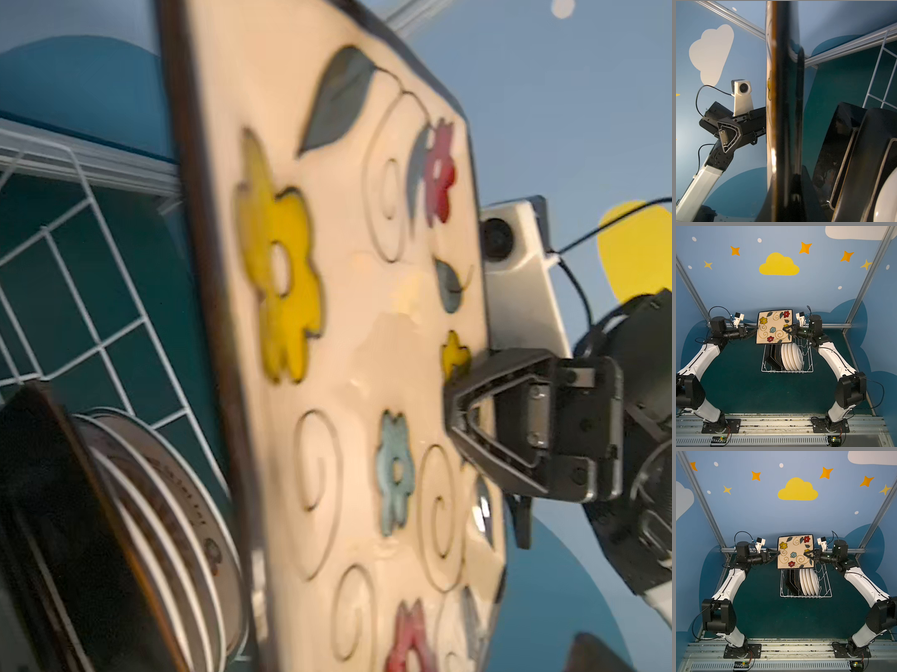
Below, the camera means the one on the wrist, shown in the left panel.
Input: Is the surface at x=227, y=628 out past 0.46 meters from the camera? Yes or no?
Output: no
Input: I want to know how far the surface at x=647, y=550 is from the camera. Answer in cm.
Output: Roughly 34.4 centimeters from the viewpoint.
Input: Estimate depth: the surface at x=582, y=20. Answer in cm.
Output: About 73.8 centimeters.
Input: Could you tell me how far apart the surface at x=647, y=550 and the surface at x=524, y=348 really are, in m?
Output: roughly 0.160 meters
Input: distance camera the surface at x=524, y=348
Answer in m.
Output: Close to 0.275 meters.
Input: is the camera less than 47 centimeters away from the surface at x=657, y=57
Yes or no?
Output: no
